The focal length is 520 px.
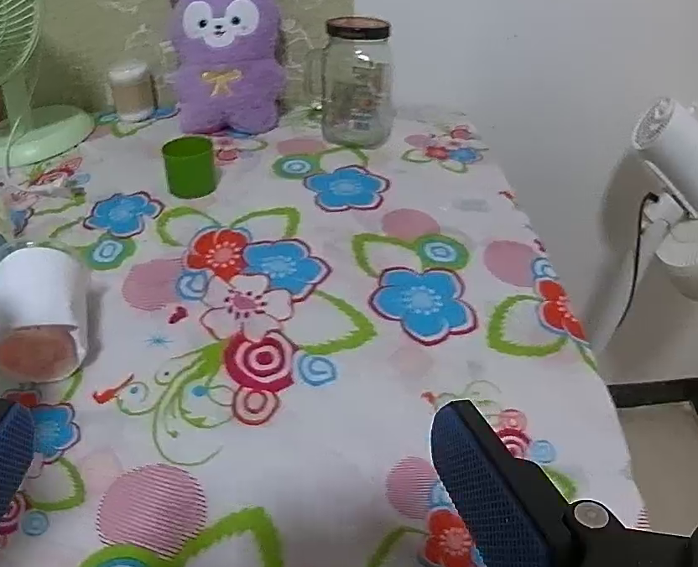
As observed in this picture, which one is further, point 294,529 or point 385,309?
point 385,309

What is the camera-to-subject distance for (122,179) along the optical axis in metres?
0.51

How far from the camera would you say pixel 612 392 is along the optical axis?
116.1 centimetres

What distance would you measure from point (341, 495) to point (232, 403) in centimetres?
8.9

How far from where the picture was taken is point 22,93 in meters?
0.54

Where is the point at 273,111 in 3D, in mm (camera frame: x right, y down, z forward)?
(-88, -209, 602)

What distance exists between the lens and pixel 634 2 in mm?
602

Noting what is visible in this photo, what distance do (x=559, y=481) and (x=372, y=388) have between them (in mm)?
131

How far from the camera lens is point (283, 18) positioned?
615 millimetres

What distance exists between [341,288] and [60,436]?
22.3cm

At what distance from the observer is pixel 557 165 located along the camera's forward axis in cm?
76.9

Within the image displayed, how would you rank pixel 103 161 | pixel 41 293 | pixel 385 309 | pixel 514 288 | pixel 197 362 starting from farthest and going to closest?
pixel 103 161 → pixel 514 288 → pixel 385 309 → pixel 197 362 → pixel 41 293

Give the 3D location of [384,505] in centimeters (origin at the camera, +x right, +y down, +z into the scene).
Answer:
(2.3, 11.6, 25.5)

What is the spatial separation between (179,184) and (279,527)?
34.1 centimetres

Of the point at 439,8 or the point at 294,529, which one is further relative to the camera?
the point at 439,8

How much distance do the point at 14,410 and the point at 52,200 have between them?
46.3cm

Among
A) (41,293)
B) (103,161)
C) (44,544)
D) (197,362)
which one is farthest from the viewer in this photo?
(103,161)

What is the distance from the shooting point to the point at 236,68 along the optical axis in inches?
21.81

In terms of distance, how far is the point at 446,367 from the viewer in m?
0.33

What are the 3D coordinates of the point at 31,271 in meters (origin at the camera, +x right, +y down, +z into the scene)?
(-0.197, -0.006, 0.280)

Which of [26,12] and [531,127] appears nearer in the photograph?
[26,12]

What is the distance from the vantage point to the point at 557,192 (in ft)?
2.62

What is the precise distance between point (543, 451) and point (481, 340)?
0.313ft
